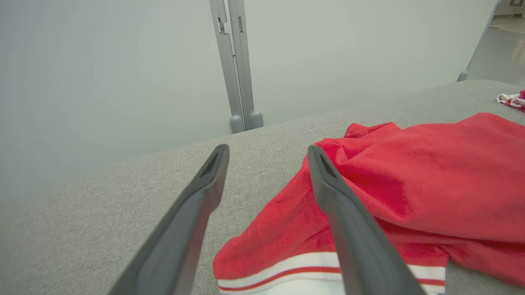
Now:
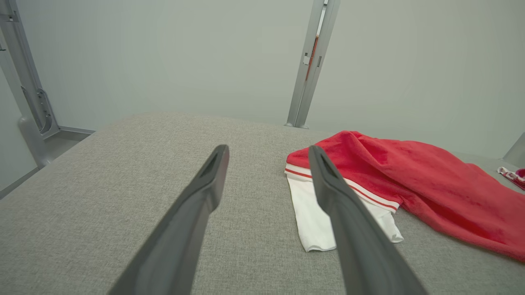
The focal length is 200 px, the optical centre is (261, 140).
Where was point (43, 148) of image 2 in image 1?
out of view
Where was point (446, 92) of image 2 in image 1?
[400, 18]
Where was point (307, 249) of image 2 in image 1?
out of view
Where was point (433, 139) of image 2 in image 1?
[396, 76]
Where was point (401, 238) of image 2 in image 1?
out of view
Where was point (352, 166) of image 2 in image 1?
hidden
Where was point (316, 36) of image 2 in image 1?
out of view
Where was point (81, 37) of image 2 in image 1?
out of view
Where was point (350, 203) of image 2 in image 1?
on the gripper
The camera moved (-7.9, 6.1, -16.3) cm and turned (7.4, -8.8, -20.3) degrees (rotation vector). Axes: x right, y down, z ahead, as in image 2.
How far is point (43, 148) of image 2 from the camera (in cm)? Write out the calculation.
Same point in image 1: out of view, so can't triangulate
Estimated depth ≈ 59.9 cm
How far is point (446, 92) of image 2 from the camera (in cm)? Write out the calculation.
Same point in image 1: (400, 18)
Lens distortion: too large to triangulate
Estimated depth ≈ 70.5 cm
